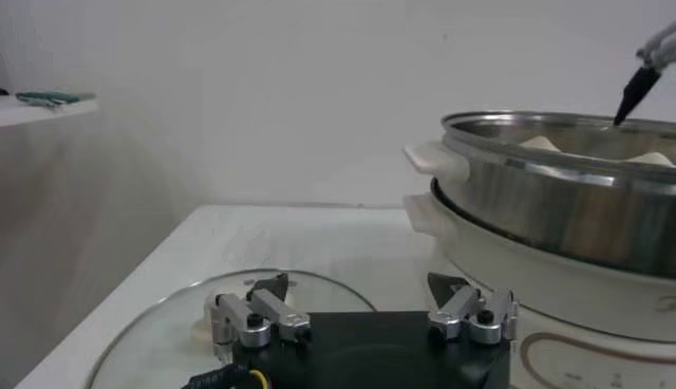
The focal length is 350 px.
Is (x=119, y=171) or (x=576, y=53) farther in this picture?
(x=119, y=171)

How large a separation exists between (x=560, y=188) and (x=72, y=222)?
0.85 metres

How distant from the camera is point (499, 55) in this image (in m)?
0.60

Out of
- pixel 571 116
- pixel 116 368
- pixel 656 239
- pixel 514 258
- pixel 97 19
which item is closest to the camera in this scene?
pixel 656 239

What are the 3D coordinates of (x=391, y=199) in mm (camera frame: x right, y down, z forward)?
(101, 3, 699)

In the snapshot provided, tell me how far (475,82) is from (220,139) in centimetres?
48.1

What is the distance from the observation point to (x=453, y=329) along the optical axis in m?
0.15

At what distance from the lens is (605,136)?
415 mm

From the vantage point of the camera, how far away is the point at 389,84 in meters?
0.62

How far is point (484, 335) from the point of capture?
145 mm

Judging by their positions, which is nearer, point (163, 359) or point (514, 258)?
point (514, 258)

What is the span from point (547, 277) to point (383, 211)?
0.43 meters

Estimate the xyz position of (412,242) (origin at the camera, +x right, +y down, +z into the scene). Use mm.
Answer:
(117, 74, 574)

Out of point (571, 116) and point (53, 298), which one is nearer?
point (571, 116)

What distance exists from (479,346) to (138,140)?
2.285 feet

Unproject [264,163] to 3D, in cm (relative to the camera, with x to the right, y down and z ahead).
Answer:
(-14.8, -6.7, 67.2)

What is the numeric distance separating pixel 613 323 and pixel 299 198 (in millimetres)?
538

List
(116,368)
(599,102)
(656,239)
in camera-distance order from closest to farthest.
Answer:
(656,239)
(116,368)
(599,102)

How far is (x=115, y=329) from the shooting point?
0.37m

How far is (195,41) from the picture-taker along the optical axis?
0.59m

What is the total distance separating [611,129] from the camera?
1.358 feet

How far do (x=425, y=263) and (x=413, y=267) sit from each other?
22 millimetres

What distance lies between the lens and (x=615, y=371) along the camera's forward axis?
25.4 cm
